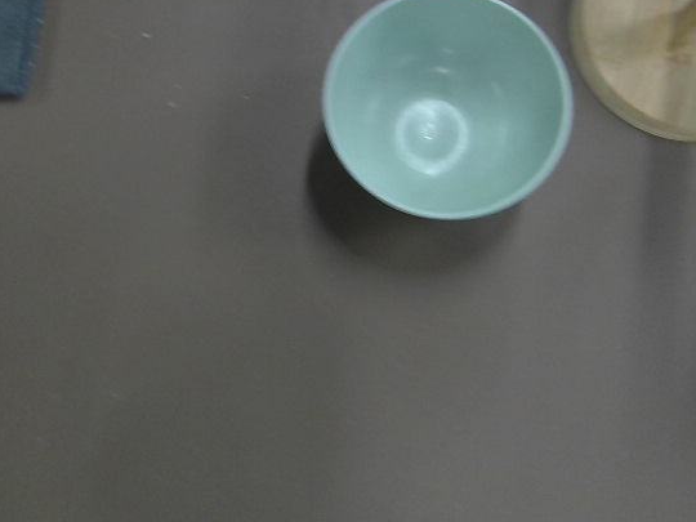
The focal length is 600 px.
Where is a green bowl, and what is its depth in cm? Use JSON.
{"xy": [447, 99], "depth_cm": 37.5}
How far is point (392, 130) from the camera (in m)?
0.369
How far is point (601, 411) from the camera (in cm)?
34.7
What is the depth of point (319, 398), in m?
0.344
